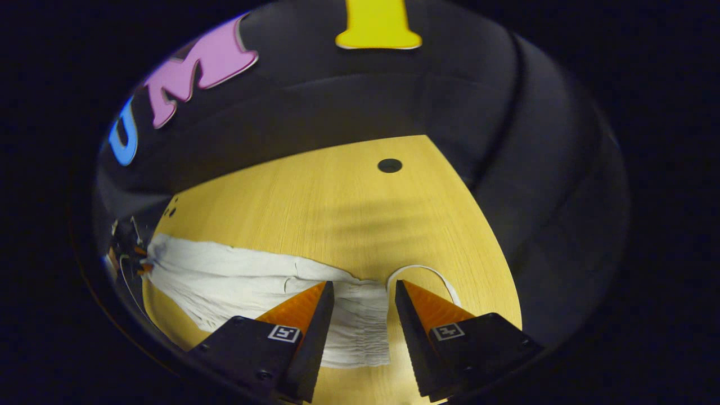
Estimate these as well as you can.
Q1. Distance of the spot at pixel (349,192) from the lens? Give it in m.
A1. The camera is 0.360 m from the spot at pixel (349,192).

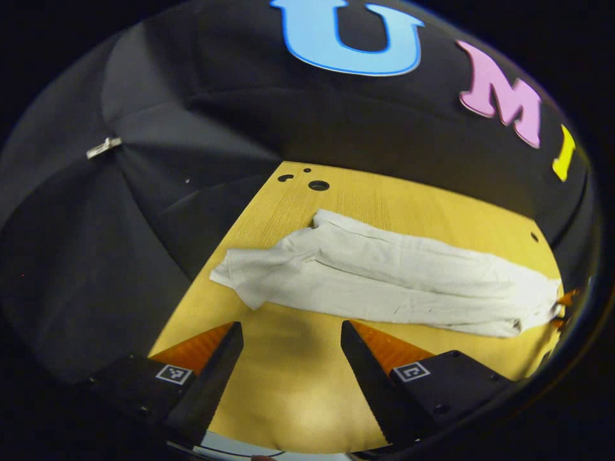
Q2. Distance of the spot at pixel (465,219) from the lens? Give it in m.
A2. The camera is 0.455 m from the spot at pixel (465,219).

